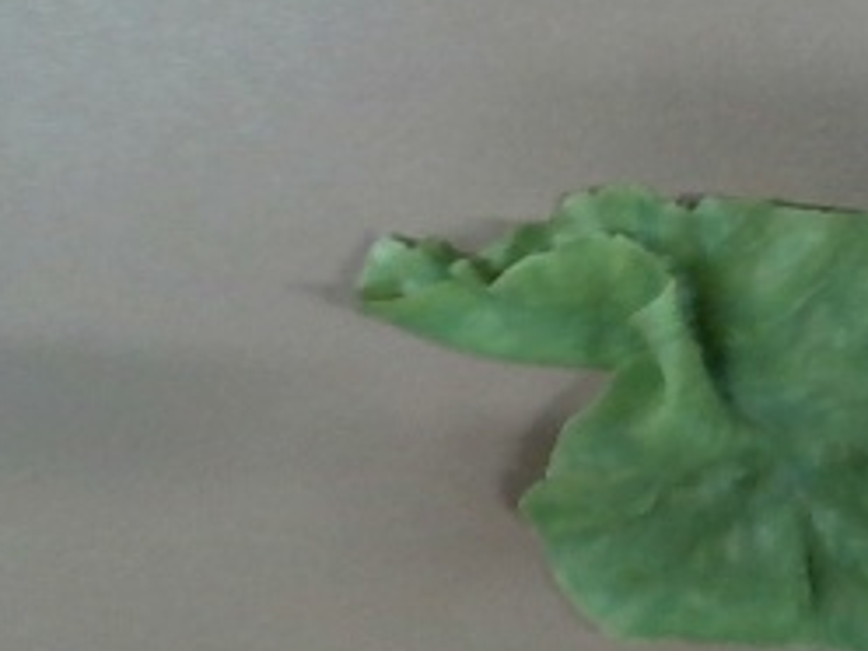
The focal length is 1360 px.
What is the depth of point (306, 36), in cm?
29.0
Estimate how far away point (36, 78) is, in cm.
28.8
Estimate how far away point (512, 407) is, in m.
0.303
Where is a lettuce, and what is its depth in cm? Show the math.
Pixel: (778, 428)
Opposite edges: (669, 637), (703, 197)
Span in the image = sqrt((703 - 669)^2 + (637 - 197)^2) = 441 px
Real span: about 10.0 cm
Distance = focal length * real span / span in the image = 1360 * 10.0 / 441 = 30.8 cm
